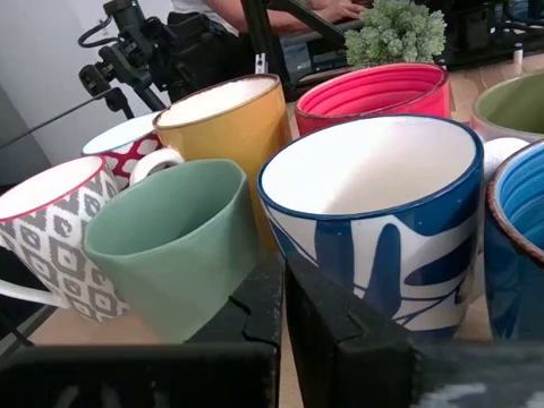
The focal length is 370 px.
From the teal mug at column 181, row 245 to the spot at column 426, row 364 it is 12.3 centimeters.
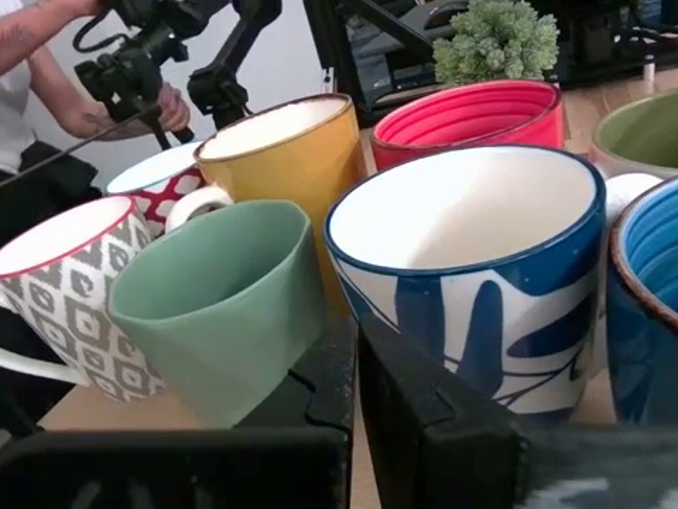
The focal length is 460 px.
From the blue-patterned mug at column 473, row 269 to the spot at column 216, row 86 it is 80.9 centimeters.
